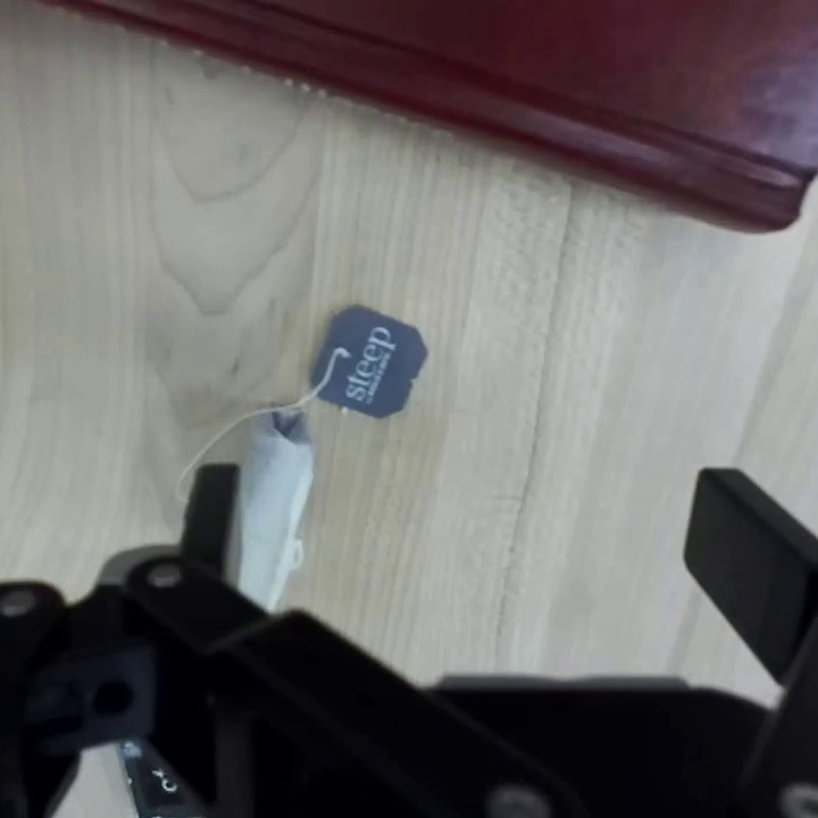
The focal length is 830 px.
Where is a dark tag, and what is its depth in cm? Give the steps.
Pixel: (375, 373)
Endpoints: (352, 408), (387, 317)
Size in the image = sqrt((387 - 352)^2 + (408 - 317)^2) = 97 px
Physical size: about 2.7 cm
Distance from the camera = focal length * physical size / size in the image = 830 * 2.7 / 97 = 23.1 cm
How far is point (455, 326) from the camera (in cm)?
22.4
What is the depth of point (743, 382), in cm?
23.1
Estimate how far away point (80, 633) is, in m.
0.110
